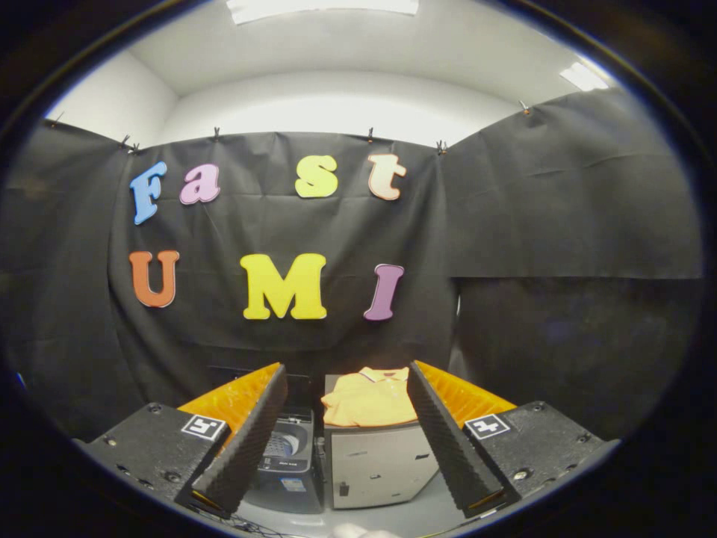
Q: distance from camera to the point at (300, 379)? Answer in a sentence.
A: The depth is 67.8 cm.
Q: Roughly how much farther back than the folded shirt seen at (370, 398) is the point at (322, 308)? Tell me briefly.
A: 45.1 cm.
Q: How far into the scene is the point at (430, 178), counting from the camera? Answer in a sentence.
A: It's roughly 113.6 cm from the lens.
